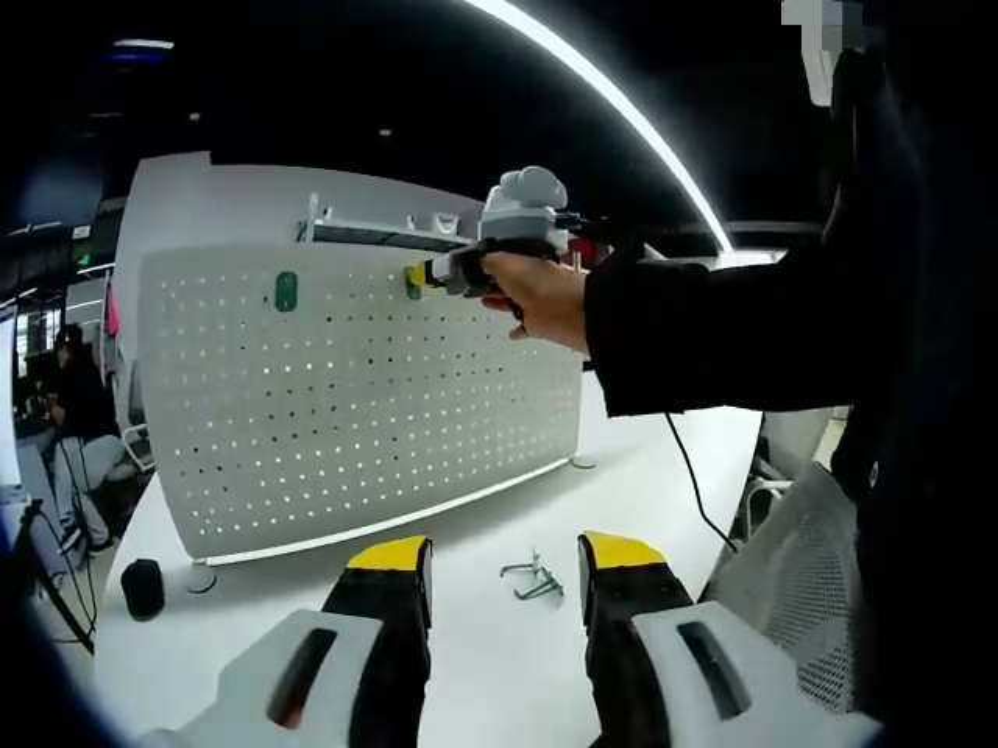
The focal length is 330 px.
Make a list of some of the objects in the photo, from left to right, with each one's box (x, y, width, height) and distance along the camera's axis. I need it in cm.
- white pegboard: [139, 245, 443, 313]; 31.7 cm
- green plastic part: [274, 271, 24, 42]; 29.5 cm
- metal shelf: [296, 220, 176, 32]; 209.4 cm

